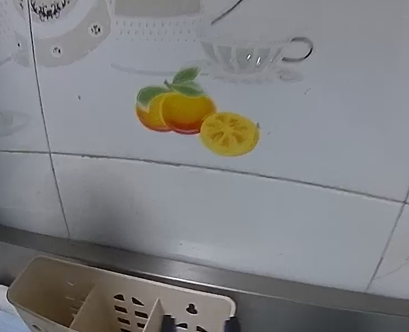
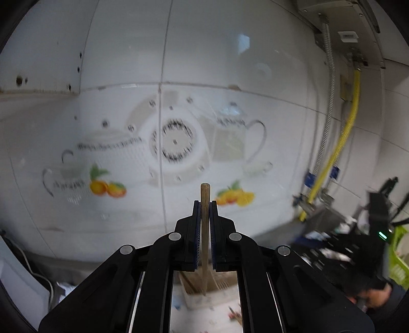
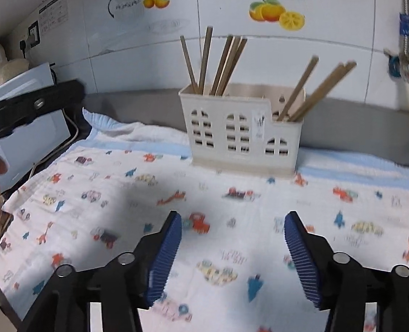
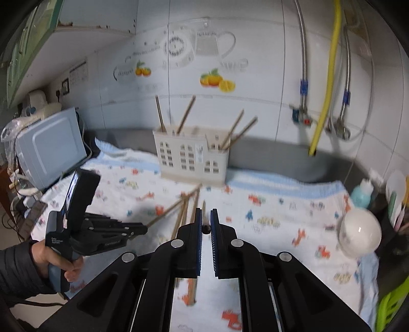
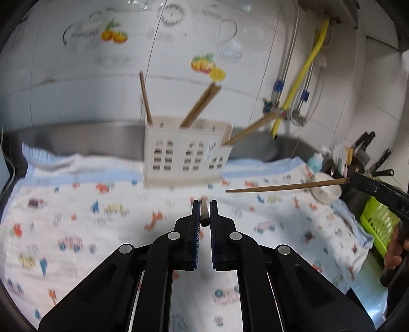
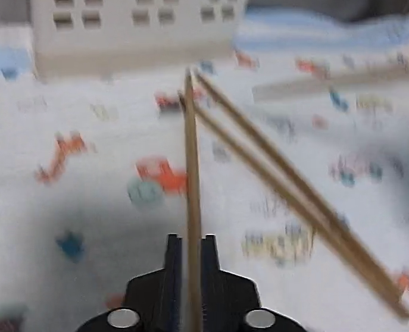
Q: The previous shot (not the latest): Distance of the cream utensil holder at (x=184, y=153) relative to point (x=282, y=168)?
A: 16.2in
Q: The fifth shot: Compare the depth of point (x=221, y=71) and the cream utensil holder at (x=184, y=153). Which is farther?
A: point (x=221, y=71)
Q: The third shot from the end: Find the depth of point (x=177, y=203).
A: 14.6in
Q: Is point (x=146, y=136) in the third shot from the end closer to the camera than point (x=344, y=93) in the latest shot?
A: no
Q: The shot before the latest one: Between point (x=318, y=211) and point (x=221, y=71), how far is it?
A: 19.4in
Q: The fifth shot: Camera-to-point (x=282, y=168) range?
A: 21.5in
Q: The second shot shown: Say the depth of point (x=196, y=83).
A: 8.3in
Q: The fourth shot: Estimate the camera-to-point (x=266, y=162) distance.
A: 17.6in
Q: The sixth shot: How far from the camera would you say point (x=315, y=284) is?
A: 8.0in
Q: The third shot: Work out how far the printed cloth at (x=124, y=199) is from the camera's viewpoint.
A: 14.5in
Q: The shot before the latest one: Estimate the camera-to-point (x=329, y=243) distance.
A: 10.8in
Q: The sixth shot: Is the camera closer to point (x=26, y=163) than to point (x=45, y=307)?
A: no
